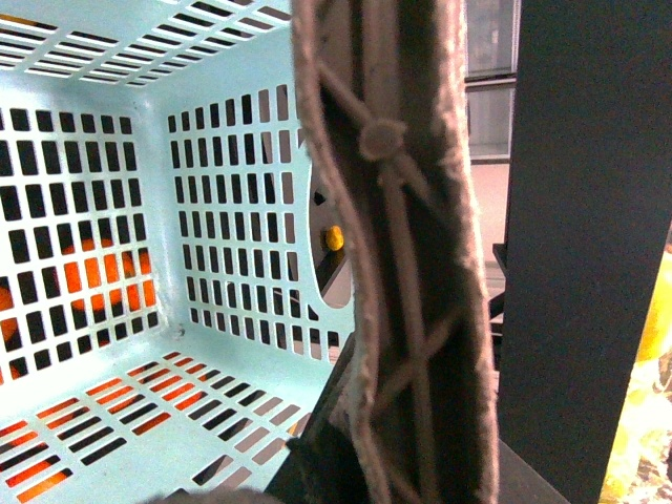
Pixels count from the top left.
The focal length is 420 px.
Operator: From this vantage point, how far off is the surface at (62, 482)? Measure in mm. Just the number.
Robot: 225
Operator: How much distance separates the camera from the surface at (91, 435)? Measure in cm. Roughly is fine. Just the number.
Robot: 25
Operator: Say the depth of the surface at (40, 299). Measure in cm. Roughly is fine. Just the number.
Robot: 29
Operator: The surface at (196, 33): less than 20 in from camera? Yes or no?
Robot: yes
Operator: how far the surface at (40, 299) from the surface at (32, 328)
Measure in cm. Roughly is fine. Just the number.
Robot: 2
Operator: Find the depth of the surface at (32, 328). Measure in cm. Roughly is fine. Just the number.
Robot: 29
